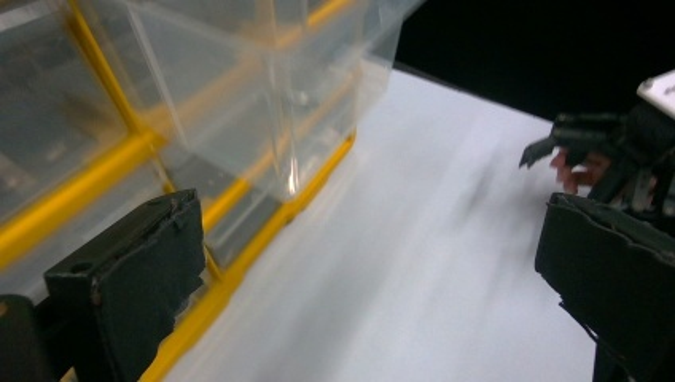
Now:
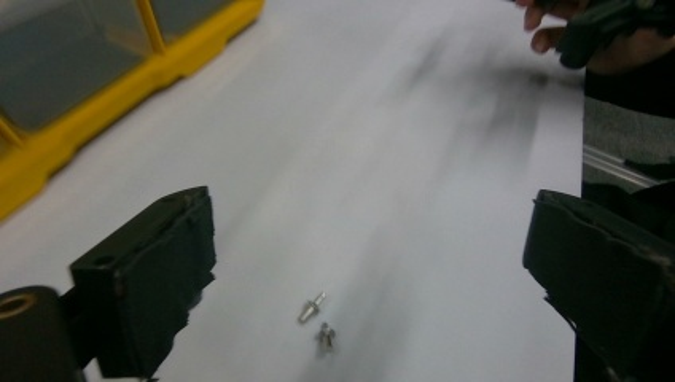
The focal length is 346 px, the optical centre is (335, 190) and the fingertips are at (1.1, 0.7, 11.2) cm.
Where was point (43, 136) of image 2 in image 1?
[230, 270]
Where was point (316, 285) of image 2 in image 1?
out of view
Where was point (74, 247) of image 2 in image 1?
[244, 359]
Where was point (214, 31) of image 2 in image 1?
[325, 171]
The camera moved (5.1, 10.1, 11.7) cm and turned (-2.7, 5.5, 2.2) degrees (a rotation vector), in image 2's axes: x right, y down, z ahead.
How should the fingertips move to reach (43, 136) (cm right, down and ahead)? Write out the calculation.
Match in image 1: (230, 270)
Lens distortion: small
Without the rotation = (230, 270) rotated by (2.7, -5.5, -2.2) degrees = (197, 260)
Disparity in x = 197 - 43 = 154 px
Pixels from centre = 197 - 335 = -138 px
Depth = (focal length * move right - pixels from centre * move ahead) / disparity = (346 * 5.1 - (-138) * 11.7) / 154 = (1764.6 - (-1614.6)) / 154 = 3379.2 / 154 = 21.9 cm
Right of the camera ~ -18.7 cm
Down from the camera ~ -3.5 cm
From the fingertips = (right, down, depth) - fingertips = (-18.7, -3.5, 21.9) - (1.1, 0.7, 11.2) = (-19.8, -4.2, 10.7) cm
Between the fingers? no
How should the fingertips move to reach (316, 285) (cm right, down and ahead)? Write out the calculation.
Match in image 1: out of view, so can't triangulate
Depth by eye ~ 20.0 cm
Right of the camera = (x - centre x) * depth / focal length = (316 - 335) * 20.0 / 346 = -1.1 cm
Down from the camera = (y - centre y) * depth / focal length = (285 - 190) * 20.0 / 346 = 5.5 cm
From the fingertips = (right, down, depth) - fingertips = (-1.1, 5.5, 20.0) - (1.1, 0.7, 11.2) = (-2.2, 4.8, 8.8) cm
Between the fingers? no
